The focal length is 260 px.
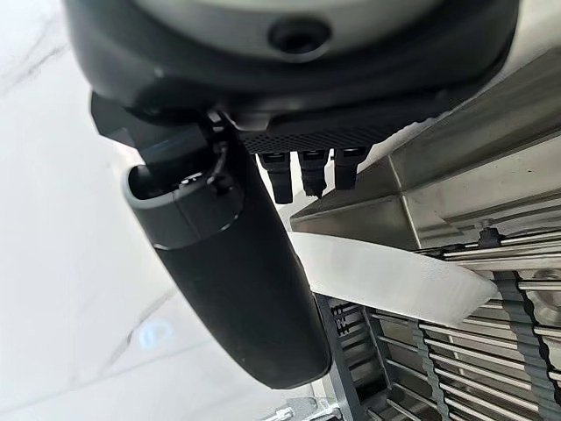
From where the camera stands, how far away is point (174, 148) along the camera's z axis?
0.061 metres

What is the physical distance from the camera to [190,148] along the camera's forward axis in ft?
0.202

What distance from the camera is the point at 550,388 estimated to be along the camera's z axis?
0.159 metres

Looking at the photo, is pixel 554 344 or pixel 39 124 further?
pixel 39 124

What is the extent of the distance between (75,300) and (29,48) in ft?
1.507

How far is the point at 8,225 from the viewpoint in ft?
1.358

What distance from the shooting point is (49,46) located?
0.477m

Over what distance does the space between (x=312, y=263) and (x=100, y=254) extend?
0.416 m

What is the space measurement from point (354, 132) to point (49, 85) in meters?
0.621

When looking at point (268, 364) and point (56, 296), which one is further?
point (56, 296)

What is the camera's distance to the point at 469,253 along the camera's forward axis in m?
0.179

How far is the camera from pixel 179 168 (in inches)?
2.51

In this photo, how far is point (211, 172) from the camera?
2.39 inches

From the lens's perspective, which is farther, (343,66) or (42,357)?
(42,357)

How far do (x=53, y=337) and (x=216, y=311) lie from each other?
488mm

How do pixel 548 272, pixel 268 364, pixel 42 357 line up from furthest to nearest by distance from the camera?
pixel 42 357 → pixel 548 272 → pixel 268 364

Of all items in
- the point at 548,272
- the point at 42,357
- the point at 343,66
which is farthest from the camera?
the point at 42,357

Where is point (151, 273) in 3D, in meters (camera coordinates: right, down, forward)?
(-0.219, 0.093, 0.446)

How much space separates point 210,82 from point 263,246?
0.135 ft

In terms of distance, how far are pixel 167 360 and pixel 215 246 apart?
1.505ft

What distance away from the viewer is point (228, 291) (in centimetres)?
7.3

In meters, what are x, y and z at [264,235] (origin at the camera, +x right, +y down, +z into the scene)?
(-0.005, 0.005, 0.072)

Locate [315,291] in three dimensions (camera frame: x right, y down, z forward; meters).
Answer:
(0.022, 0.048, 0.174)
